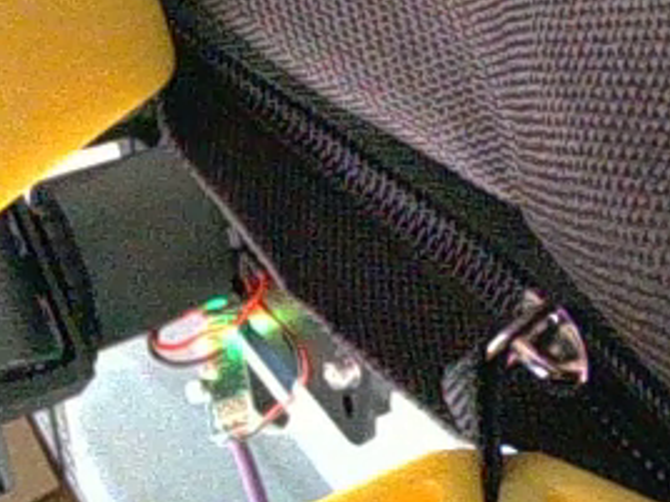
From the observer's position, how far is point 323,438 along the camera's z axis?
383 millimetres

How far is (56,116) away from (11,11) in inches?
0.46

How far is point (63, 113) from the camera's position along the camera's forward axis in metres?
0.11

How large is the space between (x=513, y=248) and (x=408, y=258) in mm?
15

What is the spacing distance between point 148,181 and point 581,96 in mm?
289

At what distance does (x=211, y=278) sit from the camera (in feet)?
1.17

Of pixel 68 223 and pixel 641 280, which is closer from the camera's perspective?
pixel 641 280

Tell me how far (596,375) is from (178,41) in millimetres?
67

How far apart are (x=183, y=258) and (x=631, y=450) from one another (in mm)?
270

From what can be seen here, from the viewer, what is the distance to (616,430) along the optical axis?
3.48 inches

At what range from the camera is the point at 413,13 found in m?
0.09

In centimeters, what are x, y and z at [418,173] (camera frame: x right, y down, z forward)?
(0.9, -0.8, 10.0)

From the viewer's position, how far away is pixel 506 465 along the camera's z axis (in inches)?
3.40

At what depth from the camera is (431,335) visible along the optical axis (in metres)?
0.10

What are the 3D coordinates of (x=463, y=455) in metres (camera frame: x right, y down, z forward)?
(0.012, 0.018, 0.089)

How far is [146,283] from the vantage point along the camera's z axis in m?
0.34

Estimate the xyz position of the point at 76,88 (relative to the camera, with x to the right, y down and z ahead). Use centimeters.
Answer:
(-2.8, -1.8, 11.1)

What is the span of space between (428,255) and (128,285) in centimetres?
24.8

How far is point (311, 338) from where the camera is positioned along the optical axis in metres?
0.35
